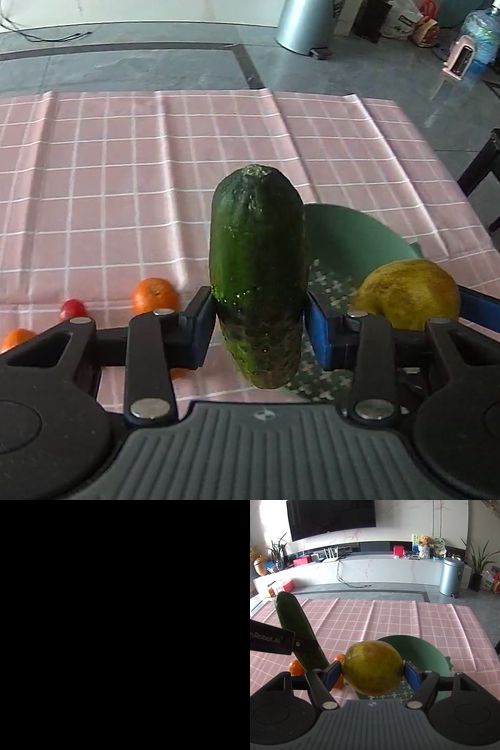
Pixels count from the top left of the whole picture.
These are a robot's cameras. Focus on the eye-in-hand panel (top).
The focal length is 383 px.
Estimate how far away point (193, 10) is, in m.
1.50
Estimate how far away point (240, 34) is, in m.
1.55
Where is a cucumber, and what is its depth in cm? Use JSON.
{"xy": [256, 263], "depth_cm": 11.1}
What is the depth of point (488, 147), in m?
0.69
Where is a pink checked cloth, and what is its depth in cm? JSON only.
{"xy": [58, 181], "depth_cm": 40.0}
